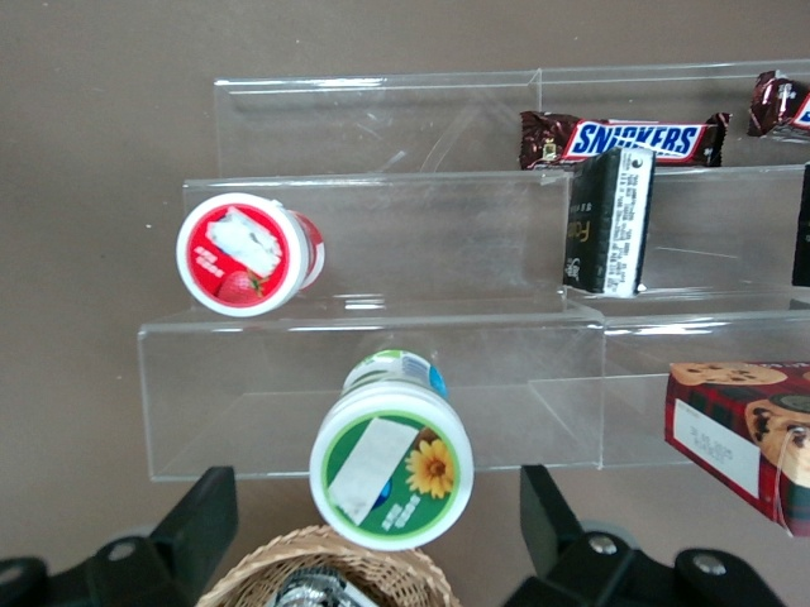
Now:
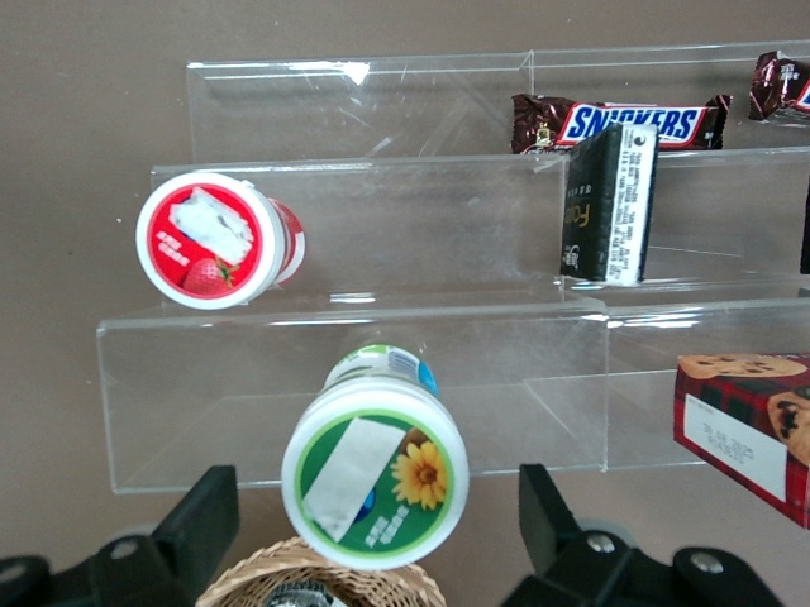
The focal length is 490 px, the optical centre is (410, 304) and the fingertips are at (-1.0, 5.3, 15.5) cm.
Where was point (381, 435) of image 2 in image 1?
[397, 433]
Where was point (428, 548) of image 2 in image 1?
[437, 532]
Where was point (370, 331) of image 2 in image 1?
[384, 336]
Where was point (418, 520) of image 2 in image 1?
[428, 507]
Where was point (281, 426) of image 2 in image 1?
[303, 422]
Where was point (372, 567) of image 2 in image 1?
[387, 548]
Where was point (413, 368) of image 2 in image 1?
[424, 372]
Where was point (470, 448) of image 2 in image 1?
[475, 445]
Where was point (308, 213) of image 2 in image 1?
[327, 224]
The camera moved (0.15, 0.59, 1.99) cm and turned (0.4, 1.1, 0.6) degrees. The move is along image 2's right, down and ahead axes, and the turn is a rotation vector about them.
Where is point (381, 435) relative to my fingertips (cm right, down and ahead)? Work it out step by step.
Same point in image 1: (397, 433)
Lens distortion: small
Without the rotation = (397, 433) rotated by (-0.4, -1.1, -0.6) degrees = (389, 437)
Disparity in x = 389 - 381 = 8 px, too small to triangulate
Depth by eye ~ 14.1 cm
Right of the camera = (x - centre x) * depth / focal length = (381 - 410) * 14.1 / 490 = -0.8 cm
Down from the camera = (y - centre y) * depth / focal length = (435 - 304) * 14.1 / 490 = 3.8 cm
Offset = (right, down, depth) - fingertips = (-0.8, 3.8, 14.1) - (-1.0, 5.3, 15.5) = (0.2, -1.5, -1.4) cm
Between the fingers? maybe
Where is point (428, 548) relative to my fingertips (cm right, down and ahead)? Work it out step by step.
Same point in image 1: (437, 532)
Lens distortion: small
Without the rotation = (437, 532) rotated by (-0.4, -1.1, -0.6) degrees = (430, 536)
Disparity in y = 536 - 548 = -12 px
Pixels from centre = 536 - 304 = 232 px
Depth = (focal length * move down - pixels from centre * move ahead) / disparity = (490 * 0.59 - 232 * 1.99) / (-12) = (289.1 - 461.68) / (-12) = -172.58 / (-12) = 14.4 cm
Right of the camera = (x - centre x) * depth / focal length = (428 - 410) * 14.4 / 490 = 0.5 cm
Down from the camera = (y - centre y) * depth / focal length = (548 - 304) * 14.4 / 490 = 7.2 cm
Offset = (right, down, depth) - fingertips = (0.5, 7.2, 14.4) - (-1.0, 5.3, 15.5) = (1.5, 1.9, -1.1) cm
Between the fingers? maybe
